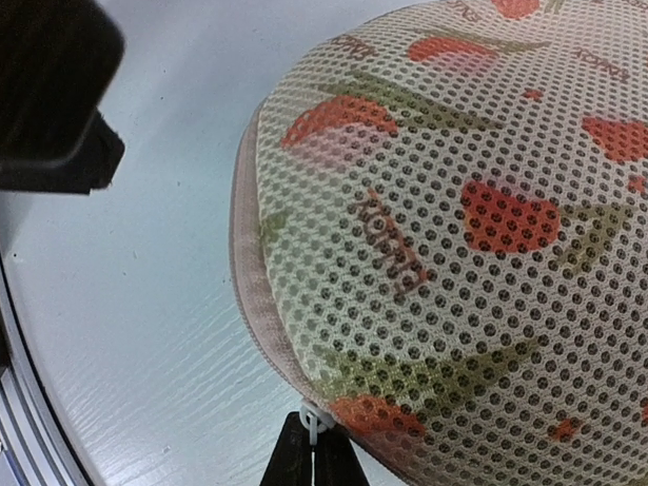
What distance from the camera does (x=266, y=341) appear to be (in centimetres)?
7.6

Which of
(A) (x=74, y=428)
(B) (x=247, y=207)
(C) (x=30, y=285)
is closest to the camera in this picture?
(B) (x=247, y=207)

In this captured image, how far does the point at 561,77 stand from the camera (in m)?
0.08

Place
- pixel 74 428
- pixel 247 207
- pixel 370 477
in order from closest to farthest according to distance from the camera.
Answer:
pixel 247 207 < pixel 370 477 < pixel 74 428

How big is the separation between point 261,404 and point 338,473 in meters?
0.09

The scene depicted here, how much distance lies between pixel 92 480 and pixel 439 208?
0.25 m

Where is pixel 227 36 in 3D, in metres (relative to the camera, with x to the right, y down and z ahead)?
(-0.054, -0.118, 0.178)

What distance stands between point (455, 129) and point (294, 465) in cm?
8.2

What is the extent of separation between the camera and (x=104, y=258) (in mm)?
178

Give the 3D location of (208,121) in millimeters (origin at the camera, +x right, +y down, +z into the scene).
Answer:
(-59, -62, 171)

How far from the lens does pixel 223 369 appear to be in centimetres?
15.0

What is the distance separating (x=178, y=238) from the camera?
0.17 metres

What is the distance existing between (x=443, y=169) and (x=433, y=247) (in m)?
0.02

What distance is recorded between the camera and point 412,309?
6.4cm

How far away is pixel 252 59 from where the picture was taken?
0.17 m

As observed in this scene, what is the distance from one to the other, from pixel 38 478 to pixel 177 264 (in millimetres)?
207

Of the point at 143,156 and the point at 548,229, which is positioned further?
the point at 143,156

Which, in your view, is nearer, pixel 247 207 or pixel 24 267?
pixel 247 207

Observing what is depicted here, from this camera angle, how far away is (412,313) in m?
0.06

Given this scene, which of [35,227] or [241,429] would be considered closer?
[241,429]

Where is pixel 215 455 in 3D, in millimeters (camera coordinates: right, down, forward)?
(-50, 100, 145)

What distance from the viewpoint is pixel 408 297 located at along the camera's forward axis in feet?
0.21

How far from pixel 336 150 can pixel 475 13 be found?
80mm
